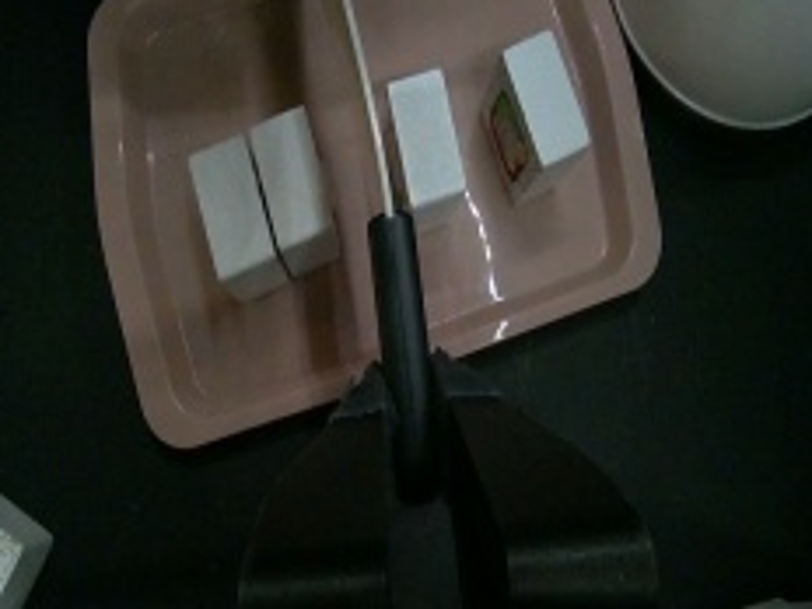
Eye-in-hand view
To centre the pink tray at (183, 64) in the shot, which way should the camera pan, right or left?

left

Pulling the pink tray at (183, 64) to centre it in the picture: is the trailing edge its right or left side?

left

